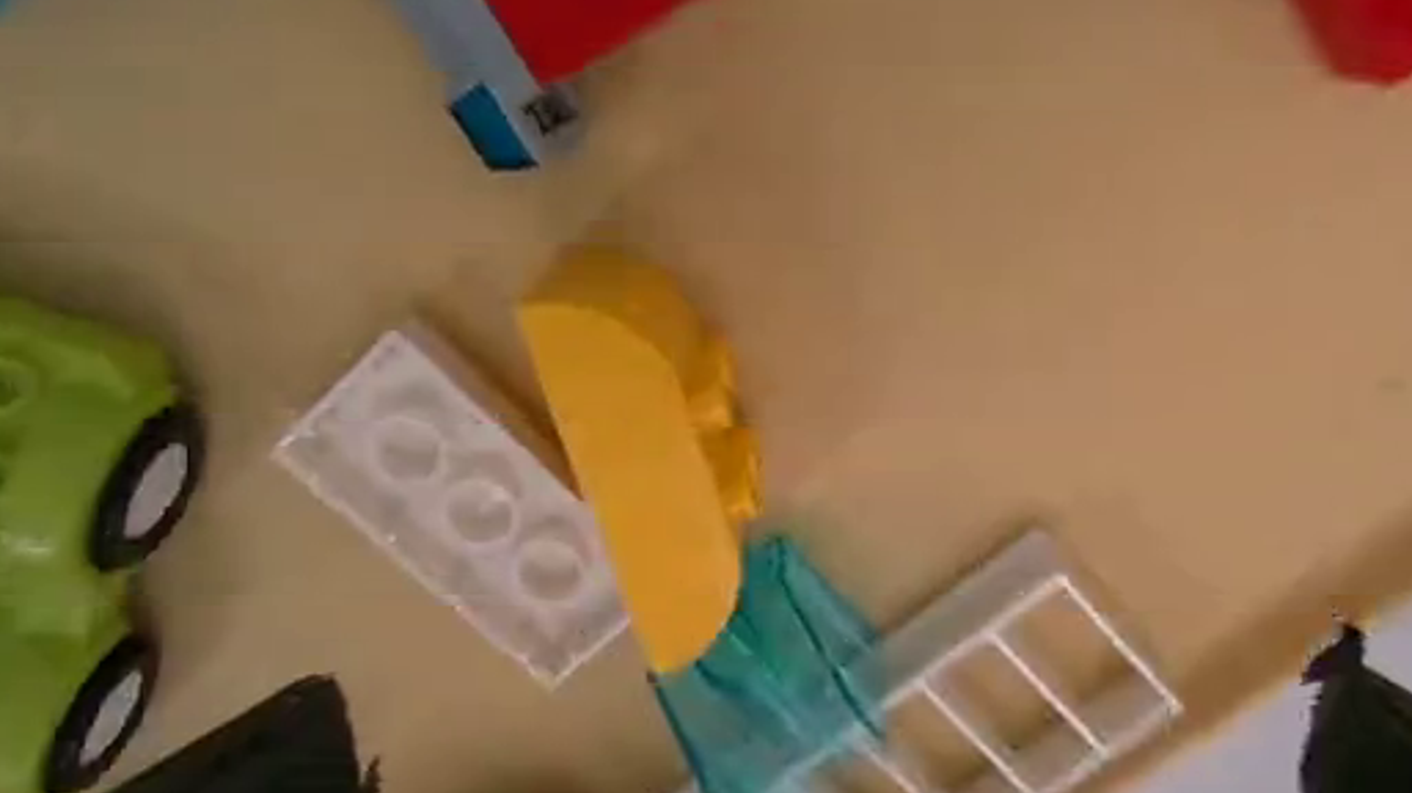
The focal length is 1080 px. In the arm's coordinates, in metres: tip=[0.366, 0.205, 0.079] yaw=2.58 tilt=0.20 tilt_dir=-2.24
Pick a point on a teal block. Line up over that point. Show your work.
Teal block: at (777, 695)
Going straight down, the gripper lands at: (819, 390)
Offset right in the image ≈ -0.008 m
Offset up in the image ≈ -0.050 m
Image right, in the arm's axes = (cos(yaw), sin(yaw)) = (cos(2.58), sin(2.58)) = (-0.846, 0.533)
Image up, in the arm's axes = (-sin(yaw), cos(yaw)) = (-0.533, -0.846)
Move = offset right × image right + offset up × image up = -0.008 × (-0.846, 0.533) + (-0.050) × (-0.533, -0.846) = (0.033, 0.038) m
Target = tip + move = (0.366, 0.205) + (0.033, 0.038) = (0.399, 0.243) m
Length of the move = √(0.033² + 0.038²) = 0.050 m
Lined up before moving (within 0.02 m)? 0.050 ≥ 0.02, so no
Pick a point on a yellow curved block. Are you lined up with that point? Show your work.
Yellow curved block: at (634, 469)
Going straight down, the gripper lands at: (819, 390)
Offset right in the image ≈ -0.028 m
Offset up in the image ≈ -0.002 m
Image right, in the arm's axes = (cos(yaw), sin(yaw)) = (cos(2.58), sin(2.58)) = (-0.846, 0.533)
Image up, in the arm's axes = (-sin(yaw), cos(yaw)) = (-0.533, -0.846)
Move = offset right × image right + offset up × image up = -0.028 × (-0.846, 0.533) + (-0.002) × (-0.533, -0.846) = (0.025, -0.013) m
Target = tip + move = (0.366, 0.205) + (0.025, -0.013) = (0.391, 0.192) m
Length of the move = √(0.025² + (-0.013)²) = 0.028 m
Lined up (within 0.02 m)? 0.028 ≥ 0.02, so no
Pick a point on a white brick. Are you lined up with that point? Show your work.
White brick: at (463, 502)
Going straight down, the gripper lands at: (819, 390)
Offset right in the image ≈ -0.061 m
Offset up in the image ≈ -0.015 m
Image right, in the arm's axes = (cos(yaw), sin(yaw)) = (cos(2.58), sin(2.58)) = (-0.846, 0.533)
Image up, in the arm's axes = (-sin(yaw), cos(yaw)) = (-0.533, -0.846)
Move = offset right × image right + offset up × image up = -0.061 × (-0.846, 0.533) + (-0.015) × (-0.533, -0.846) = (0.060, -0.020) m
Target = tip + move = (0.366, 0.205) + (0.060, -0.020) = (0.426, 0.185) m
Length of the move = √(0.060² + (-0.020)²) = 0.063 m
Lined up (within 0.02 m)? 0.063 ≥ 0.02, so no
